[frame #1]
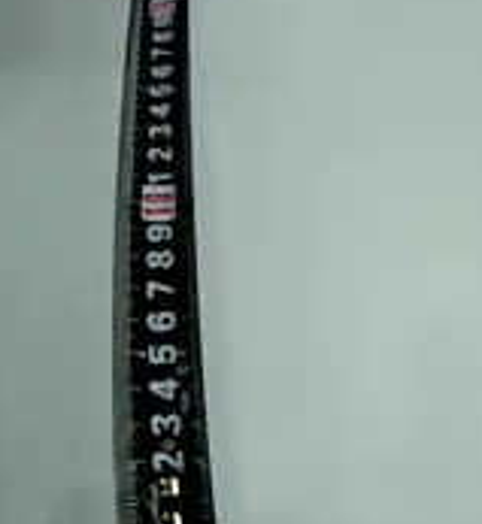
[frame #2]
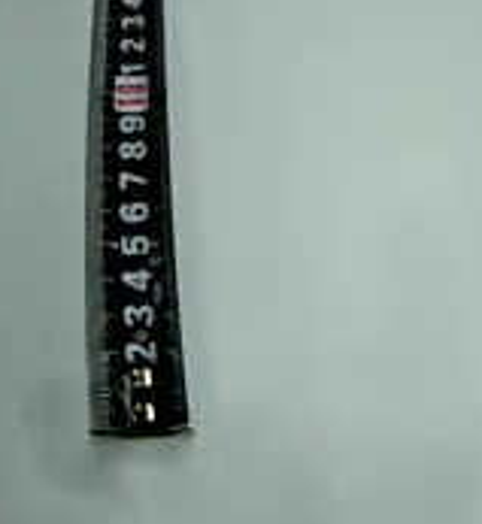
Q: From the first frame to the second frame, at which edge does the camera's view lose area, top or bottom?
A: Top
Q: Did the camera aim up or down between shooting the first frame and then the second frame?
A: Down
